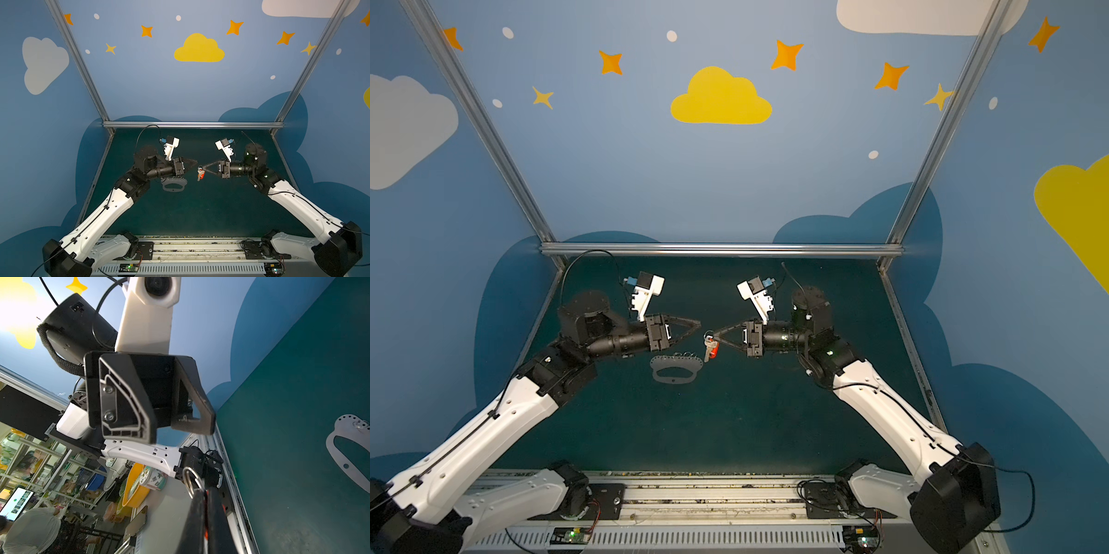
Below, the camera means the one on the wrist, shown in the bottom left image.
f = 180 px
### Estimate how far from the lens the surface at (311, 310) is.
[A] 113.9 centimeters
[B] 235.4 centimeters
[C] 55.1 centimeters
[C]

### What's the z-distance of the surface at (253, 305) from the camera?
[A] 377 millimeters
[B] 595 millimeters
[B]

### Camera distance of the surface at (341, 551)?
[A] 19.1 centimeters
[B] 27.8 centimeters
[B]

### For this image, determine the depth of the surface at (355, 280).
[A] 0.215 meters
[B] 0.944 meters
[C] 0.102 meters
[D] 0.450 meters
[D]

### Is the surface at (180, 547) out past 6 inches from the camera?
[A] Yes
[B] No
[B]

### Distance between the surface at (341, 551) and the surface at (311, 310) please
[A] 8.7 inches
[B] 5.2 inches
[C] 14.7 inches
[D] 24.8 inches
[D]

